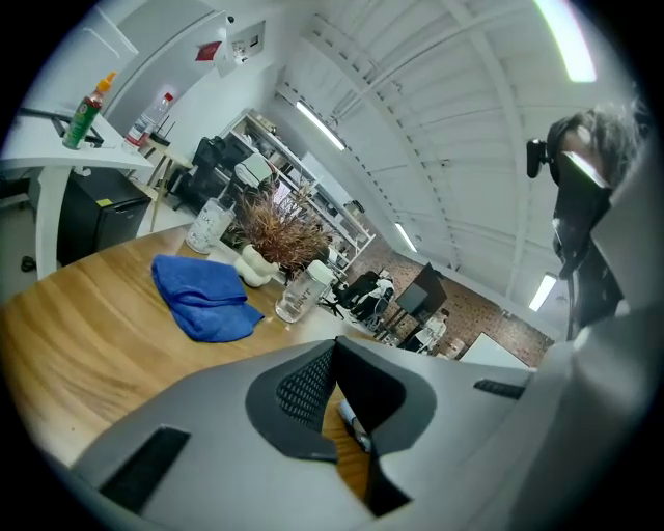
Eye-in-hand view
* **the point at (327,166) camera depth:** 11.3 ft
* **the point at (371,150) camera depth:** 8.6 ft
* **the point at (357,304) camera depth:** 10.0 ft
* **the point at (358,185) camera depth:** 12.4 ft
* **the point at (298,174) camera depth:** 10.4 ft
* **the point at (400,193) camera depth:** 10.2 ft
